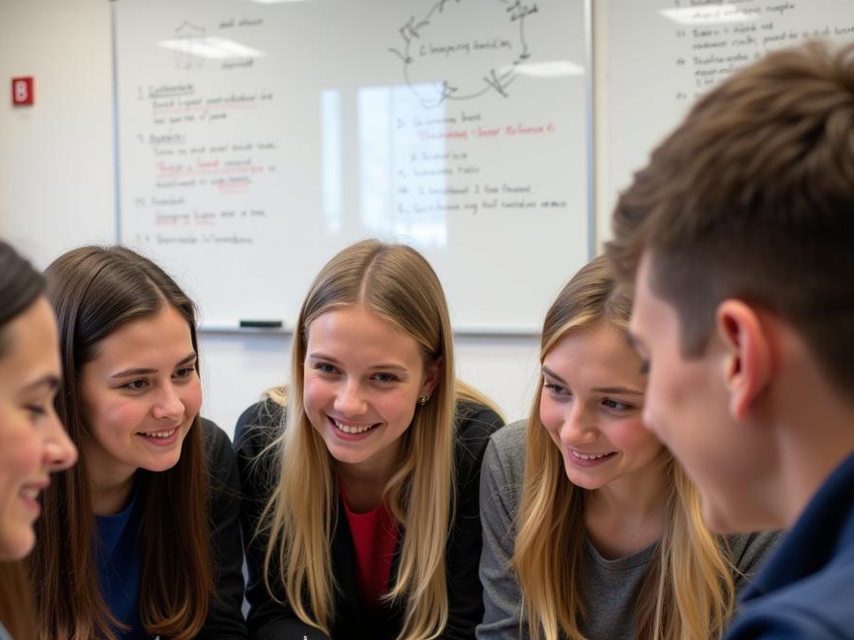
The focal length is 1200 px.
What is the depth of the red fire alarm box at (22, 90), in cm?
452.7
